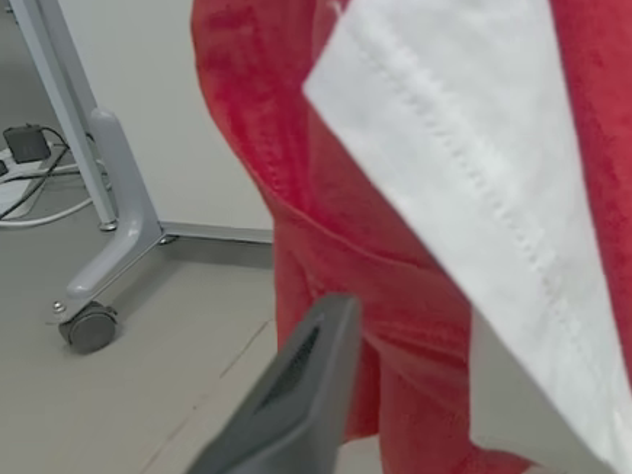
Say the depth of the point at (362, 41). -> 9.9 cm.
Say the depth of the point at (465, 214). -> 10.1 cm.
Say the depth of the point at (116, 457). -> 80.4 cm.
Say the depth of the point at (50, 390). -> 92.3 cm.
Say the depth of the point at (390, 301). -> 14.8 cm.
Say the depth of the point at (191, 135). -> 94.7 cm.
